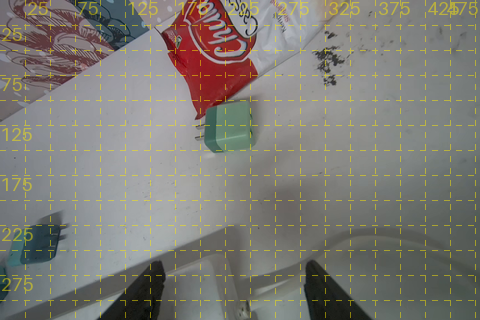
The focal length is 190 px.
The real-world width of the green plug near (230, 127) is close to 4.8 centimetres.
